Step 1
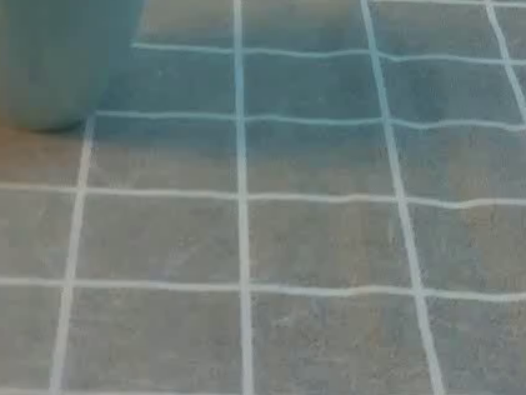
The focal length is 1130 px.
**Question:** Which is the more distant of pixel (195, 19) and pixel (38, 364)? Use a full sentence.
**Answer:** For pixel (195, 19) versus pixel (38, 364), the deeper object is pixel (195, 19).

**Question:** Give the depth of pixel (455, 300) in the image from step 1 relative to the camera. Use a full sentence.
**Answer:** The range from the camera to pixel (455, 300) in the image from step 1 is 12.4in.

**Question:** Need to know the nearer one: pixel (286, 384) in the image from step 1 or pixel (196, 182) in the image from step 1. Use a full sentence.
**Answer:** Out of pixel (286, 384) in the image from step 1 and pixel (196, 182) in the image from step 1, closest to the camera is pixel (286, 384) in the image from step 1.

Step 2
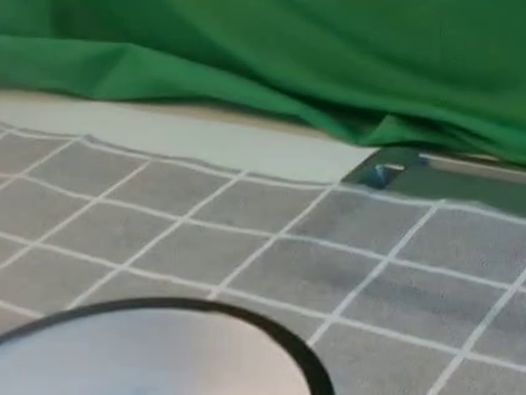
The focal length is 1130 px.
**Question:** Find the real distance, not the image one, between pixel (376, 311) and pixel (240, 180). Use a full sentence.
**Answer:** Taking depth into account, pixel (376, 311) and pixel (240, 180) are 4.7in apart.

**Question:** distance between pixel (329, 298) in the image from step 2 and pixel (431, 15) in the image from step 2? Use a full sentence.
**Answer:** Measured point to point, pixel (329, 298) in the image from step 2 and pixel (431, 15) in the image from step 2 are 5.4in apart.

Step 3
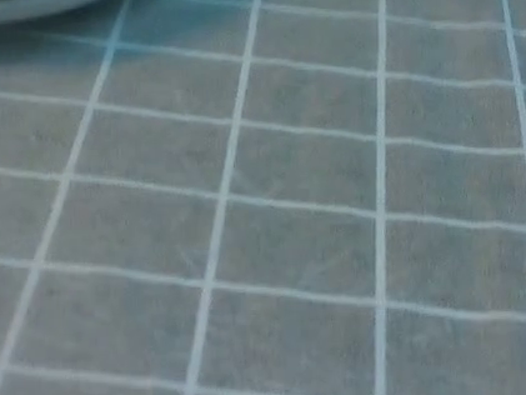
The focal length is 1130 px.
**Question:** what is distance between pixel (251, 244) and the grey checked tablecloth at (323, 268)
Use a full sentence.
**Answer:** A straight line from pixel (251, 244) to the grey checked tablecloth at (323, 268) would be 0.9in long.

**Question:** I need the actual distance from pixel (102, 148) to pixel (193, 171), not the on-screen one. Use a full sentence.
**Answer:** Measured in 3D, the distance from pixel (102, 148) to pixel (193, 171) is 1.2in.

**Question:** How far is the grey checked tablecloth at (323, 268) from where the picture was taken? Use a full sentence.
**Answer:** The distance between the lens and the grey checked tablecloth at (323, 268) is 12.8in.

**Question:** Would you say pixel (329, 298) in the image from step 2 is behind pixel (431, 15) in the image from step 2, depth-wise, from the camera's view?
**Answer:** no

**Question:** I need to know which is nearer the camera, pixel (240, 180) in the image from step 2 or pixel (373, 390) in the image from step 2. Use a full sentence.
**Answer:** Between pixel (240, 180) in the image from step 2 and pixel (373, 390) in the image from step 2, the one that comes first in depth is pixel (373, 390) in the image from step 2.

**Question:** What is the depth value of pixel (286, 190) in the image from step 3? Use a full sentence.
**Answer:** The z-distance from the camera to pixel (286, 190) in the image from step 3 is 13.9in.

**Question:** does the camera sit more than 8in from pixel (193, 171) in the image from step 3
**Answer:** yes

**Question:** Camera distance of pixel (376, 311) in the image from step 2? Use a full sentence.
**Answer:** The estimated depth of pixel (376, 311) in the image from step 2 from the camera is 14.8in.

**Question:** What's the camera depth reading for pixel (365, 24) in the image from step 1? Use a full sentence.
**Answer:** From the lens, pixel (365, 24) in the image from step 1 is about 16.5in away.

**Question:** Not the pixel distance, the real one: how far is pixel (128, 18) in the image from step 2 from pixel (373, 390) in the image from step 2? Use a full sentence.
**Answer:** The segment joining pixel (128, 18) in the image from step 2 and pixel (373, 390) in the image from step 2 has a length of 11.3in.

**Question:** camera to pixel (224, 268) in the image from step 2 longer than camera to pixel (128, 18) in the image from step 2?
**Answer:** no

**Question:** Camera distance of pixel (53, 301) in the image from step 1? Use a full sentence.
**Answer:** The photo places pixel (53, 301) in the image from step 1 at a depth of 12.0in.

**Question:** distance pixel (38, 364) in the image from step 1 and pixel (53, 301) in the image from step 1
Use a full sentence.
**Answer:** A string stretched from pixel (38, 364) in the image from step 1 to pixel (53, 301) in the image from step 1 would measure 0.9in.

